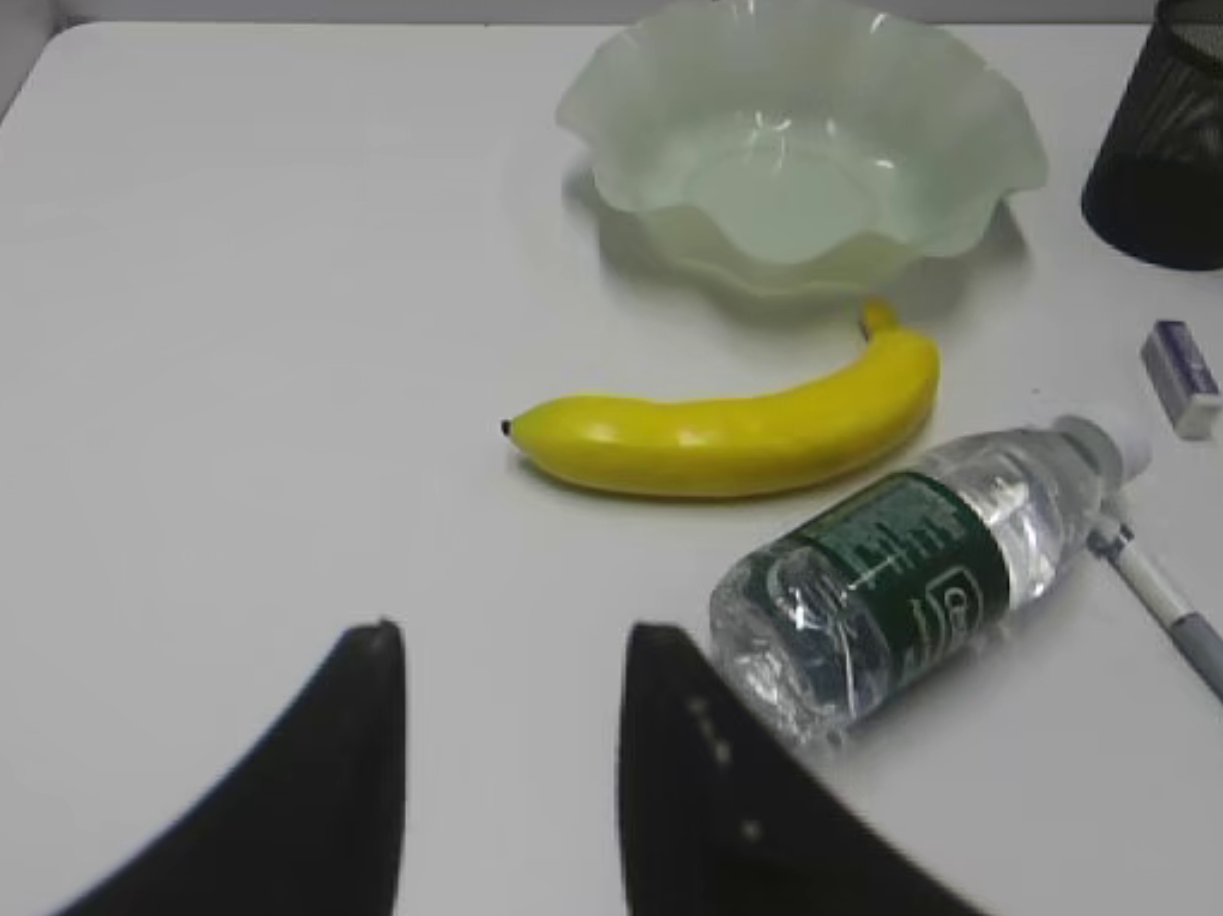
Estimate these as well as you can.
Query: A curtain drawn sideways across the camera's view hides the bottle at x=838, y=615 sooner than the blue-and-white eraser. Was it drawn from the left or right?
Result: left
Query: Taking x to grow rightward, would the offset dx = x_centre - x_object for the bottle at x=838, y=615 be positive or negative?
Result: negative
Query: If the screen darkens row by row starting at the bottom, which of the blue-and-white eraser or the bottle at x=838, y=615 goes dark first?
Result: the bottle
